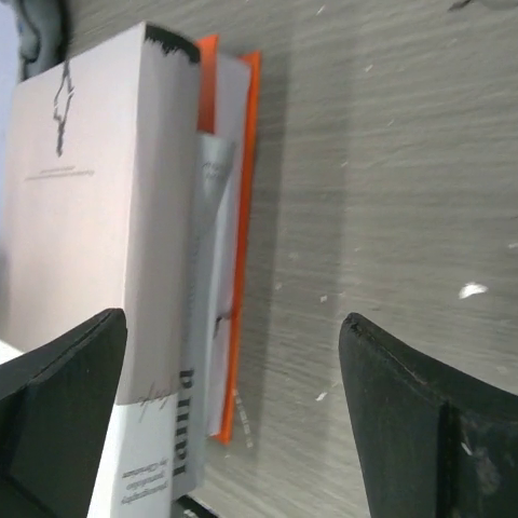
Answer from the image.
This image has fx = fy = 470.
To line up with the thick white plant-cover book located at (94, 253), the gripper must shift left.
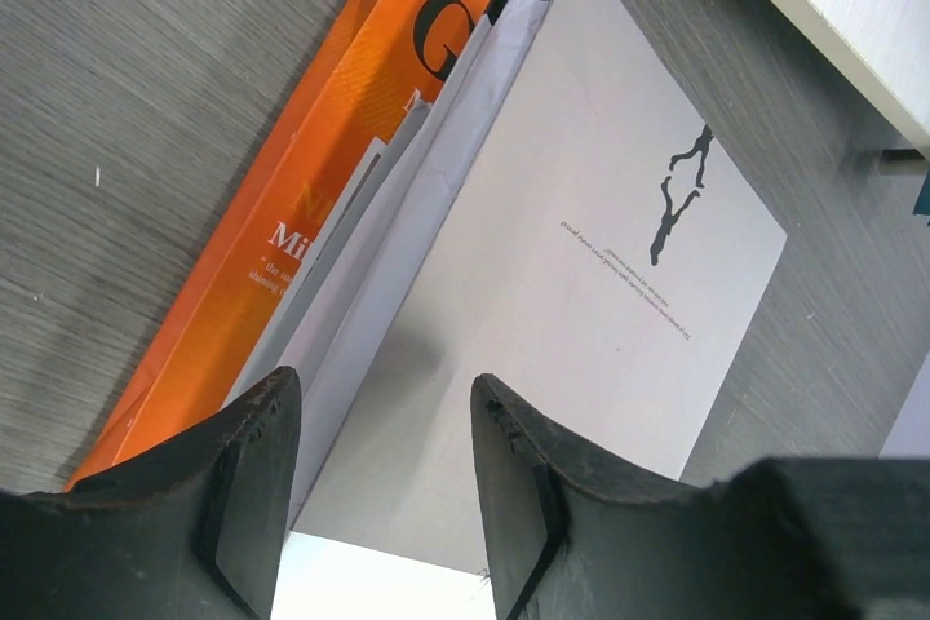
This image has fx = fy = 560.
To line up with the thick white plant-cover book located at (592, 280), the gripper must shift right.
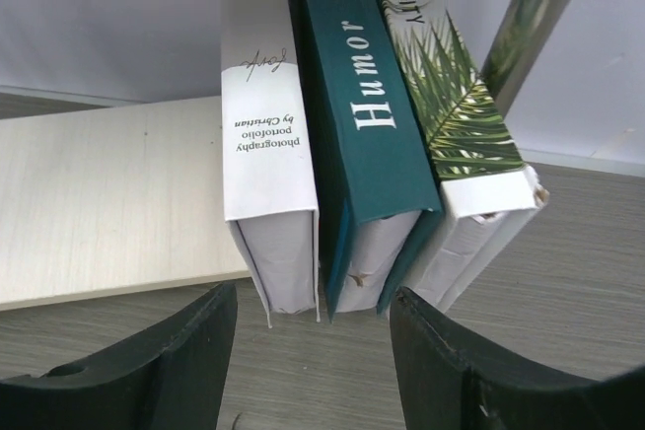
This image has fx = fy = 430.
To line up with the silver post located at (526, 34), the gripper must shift right.
